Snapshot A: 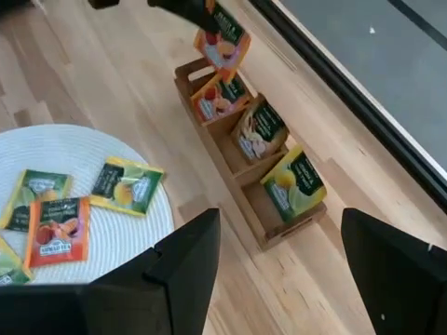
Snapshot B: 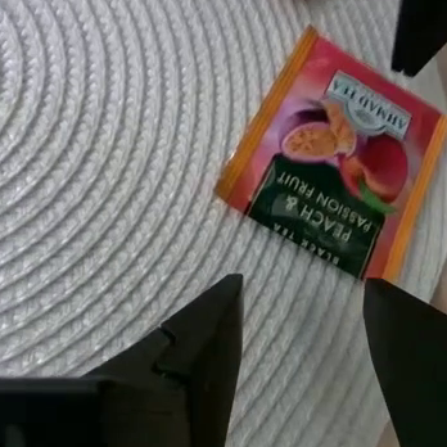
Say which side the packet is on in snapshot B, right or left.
Right.
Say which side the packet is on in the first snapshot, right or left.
Left.
